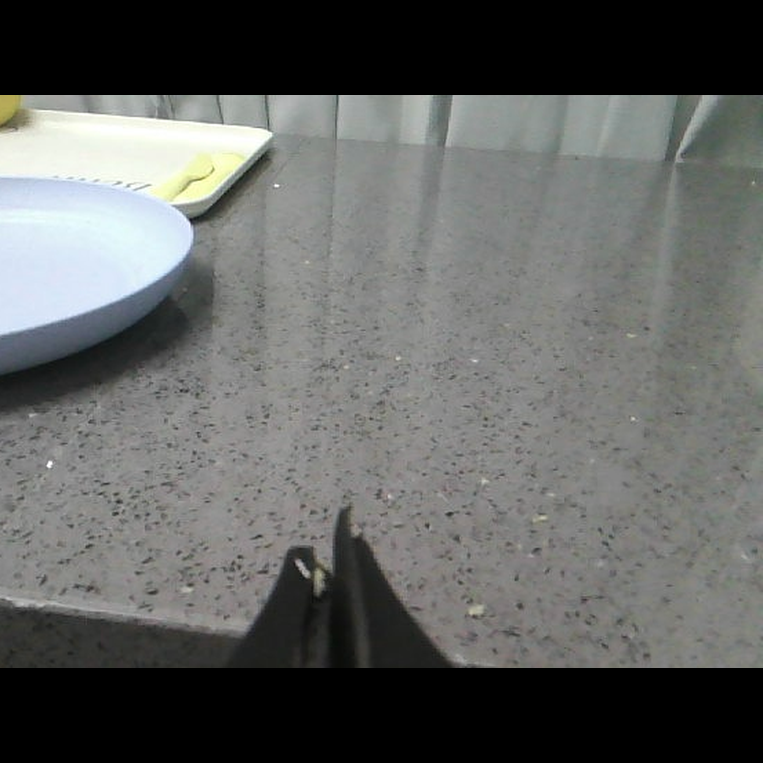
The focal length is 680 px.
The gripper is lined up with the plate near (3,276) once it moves 17.2 cm left and 1.0 cm up.
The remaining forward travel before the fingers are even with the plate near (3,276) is 26.8 cm.
